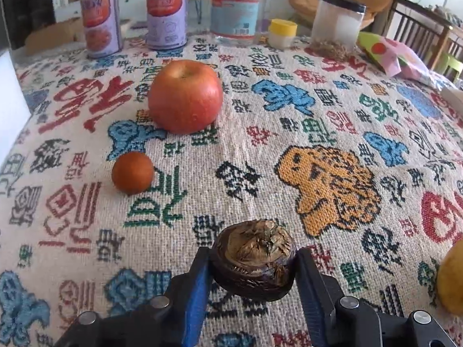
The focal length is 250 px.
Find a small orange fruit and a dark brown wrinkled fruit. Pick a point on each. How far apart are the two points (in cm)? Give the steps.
Small orange fruit: at (133, 172), depth: about 15.8 cm
Dark brown wrinkled fruit: at (252, 267), depth: about 10.5 cm
Gap in the image plane: about 9.4 cm
Depth gap = 15.8 - 10.5 = 5.3 cm
Straight-line distance = sqrt(gap in the image plane^2 + depth gap^2) = sqrt(9.4^2 + 5.3^2) = 10.8 cm
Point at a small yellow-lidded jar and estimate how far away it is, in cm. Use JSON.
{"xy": [282, 34], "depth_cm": 36.2}
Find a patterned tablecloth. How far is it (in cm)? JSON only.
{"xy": [337, 125], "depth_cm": 25.7}
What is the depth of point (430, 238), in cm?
18.0
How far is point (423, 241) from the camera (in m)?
0.18
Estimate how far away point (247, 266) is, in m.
0.10
